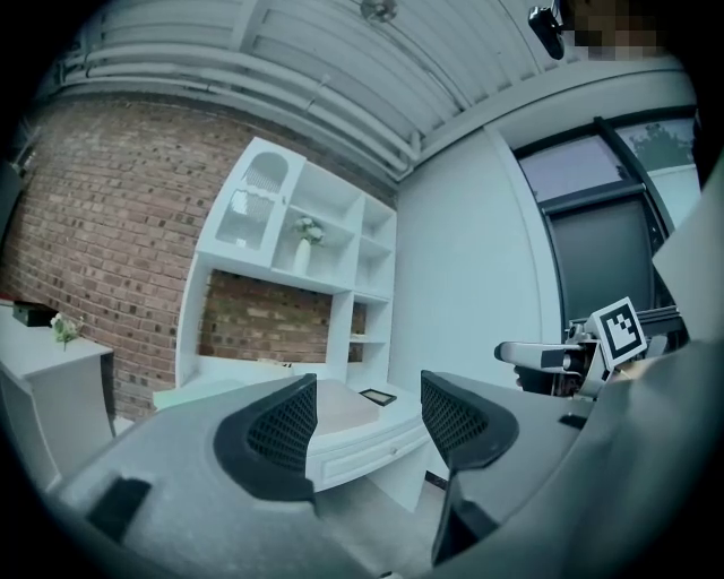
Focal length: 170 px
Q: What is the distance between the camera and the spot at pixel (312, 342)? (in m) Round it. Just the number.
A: 1.01
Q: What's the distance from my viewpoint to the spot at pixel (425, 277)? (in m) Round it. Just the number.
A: 1.22
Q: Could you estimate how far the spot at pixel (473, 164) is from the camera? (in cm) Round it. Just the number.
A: 100
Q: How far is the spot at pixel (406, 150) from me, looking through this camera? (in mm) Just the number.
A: 1145
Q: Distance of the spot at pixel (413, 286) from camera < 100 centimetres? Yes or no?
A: No
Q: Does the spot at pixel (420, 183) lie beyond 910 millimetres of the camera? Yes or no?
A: Yes
